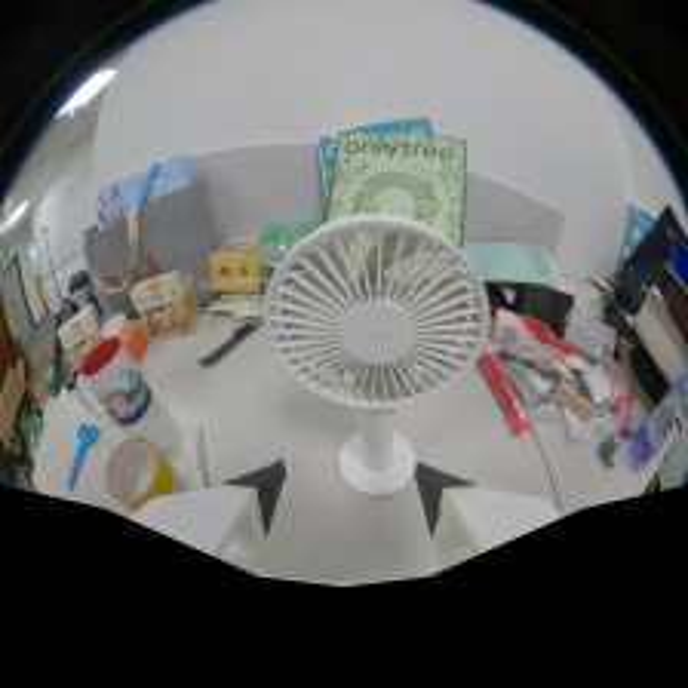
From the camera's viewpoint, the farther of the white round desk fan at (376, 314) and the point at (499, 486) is the point at (499, 486).
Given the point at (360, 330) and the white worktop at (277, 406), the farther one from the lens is the white worktop at (277, 406).
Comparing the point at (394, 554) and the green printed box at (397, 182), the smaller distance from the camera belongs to the point at (394, 554).
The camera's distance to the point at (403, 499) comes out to 20.5 centimeters.
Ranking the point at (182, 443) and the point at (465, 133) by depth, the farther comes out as the point at (465, 133).
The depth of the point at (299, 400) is 29.9 centimeters.
